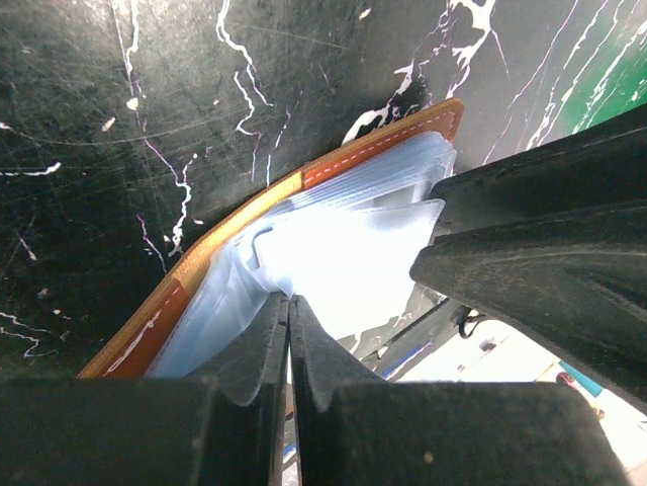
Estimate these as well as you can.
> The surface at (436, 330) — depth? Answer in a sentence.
From where the picture was taken, the surface at (436, 330) is about 0.423 m away.
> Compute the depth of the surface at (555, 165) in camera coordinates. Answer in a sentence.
Measured from the camera, the surface at (555, 165) is 0.112 m away.
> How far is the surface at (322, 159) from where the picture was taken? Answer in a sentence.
Looking through the camera, the surface at (322, 159) is about 0.119 m away.
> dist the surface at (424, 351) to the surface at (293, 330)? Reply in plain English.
Straight-line distance, the surface at (424, 351) to the surface at (293, 330): 0.376 m.
